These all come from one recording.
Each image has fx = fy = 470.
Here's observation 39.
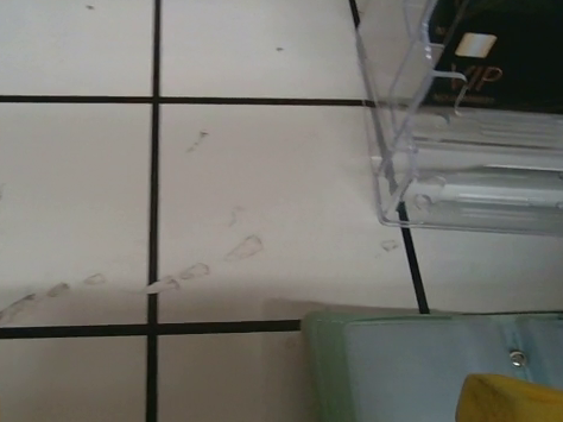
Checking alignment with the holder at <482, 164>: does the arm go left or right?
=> Right.
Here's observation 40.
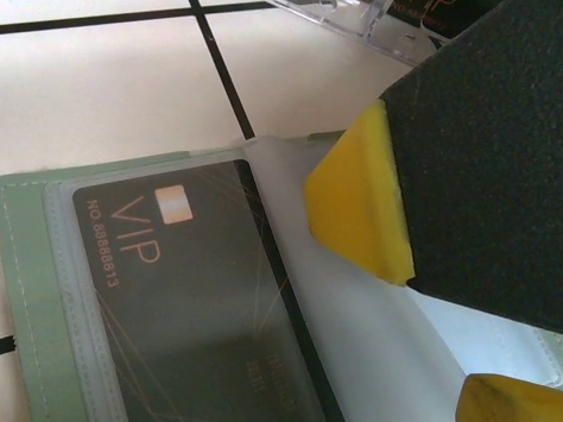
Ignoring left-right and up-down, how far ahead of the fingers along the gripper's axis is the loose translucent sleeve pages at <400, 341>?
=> 1.5 in.
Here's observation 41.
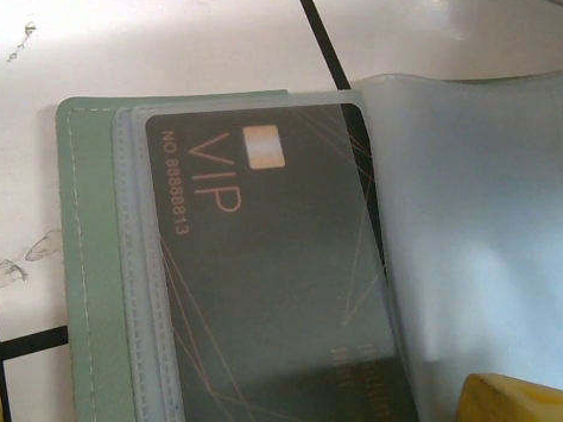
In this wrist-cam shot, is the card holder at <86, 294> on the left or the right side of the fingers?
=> Left.
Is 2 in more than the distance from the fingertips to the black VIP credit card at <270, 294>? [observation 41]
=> Yes.
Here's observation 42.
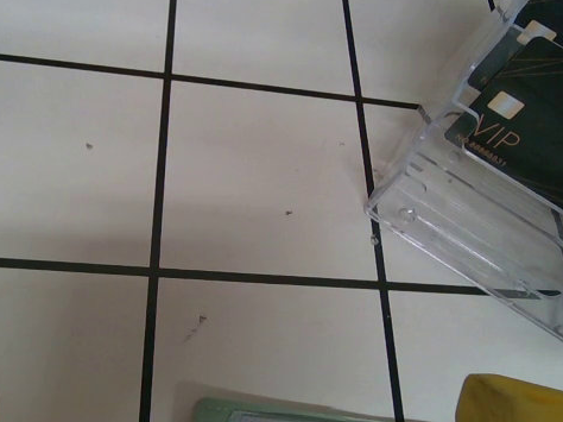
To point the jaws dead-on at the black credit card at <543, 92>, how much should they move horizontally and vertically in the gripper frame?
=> Right: 4.8 in / up: 1.5 in.
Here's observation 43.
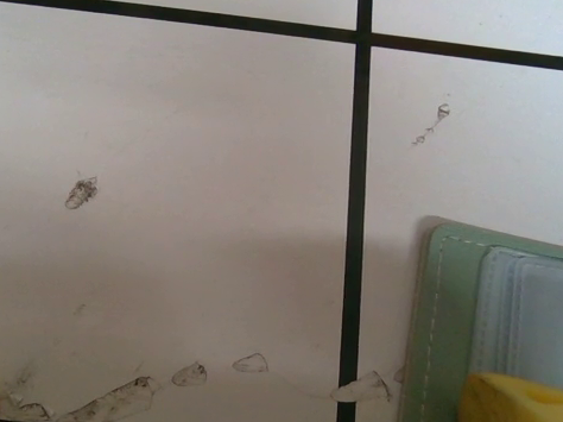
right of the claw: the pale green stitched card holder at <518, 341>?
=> Yes.
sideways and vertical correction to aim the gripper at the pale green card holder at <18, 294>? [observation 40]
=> Left: 2.1 in / up: 0.1 in.
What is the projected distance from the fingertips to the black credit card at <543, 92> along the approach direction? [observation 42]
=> 4.4 in.
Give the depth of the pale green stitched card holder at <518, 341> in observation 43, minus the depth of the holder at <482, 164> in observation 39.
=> -4.0 in.
